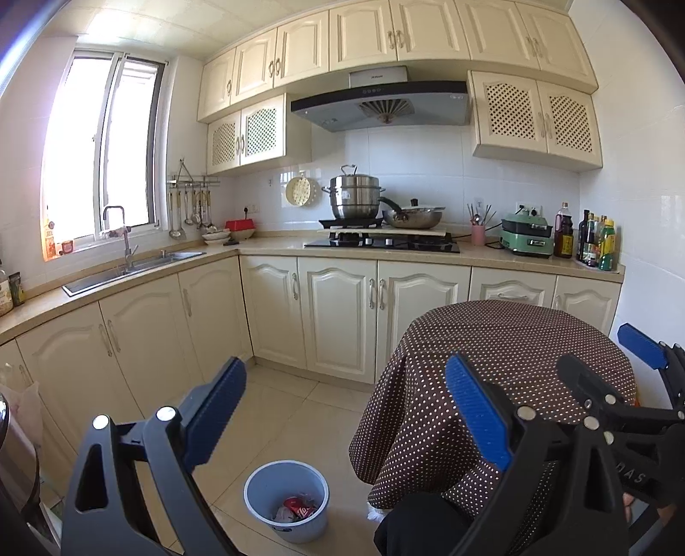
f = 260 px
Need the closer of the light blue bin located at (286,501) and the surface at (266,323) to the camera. light blue bin located at (286,501)
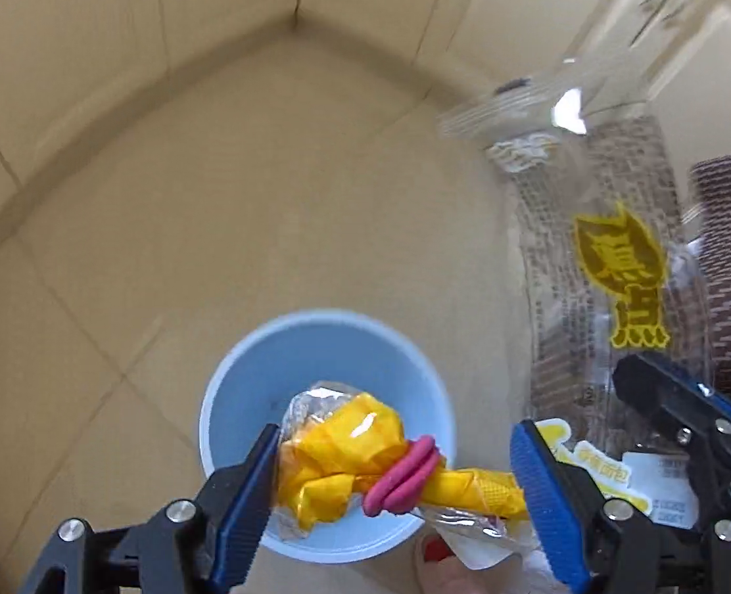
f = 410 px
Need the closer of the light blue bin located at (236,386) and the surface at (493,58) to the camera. light blue bin located at (236,386)
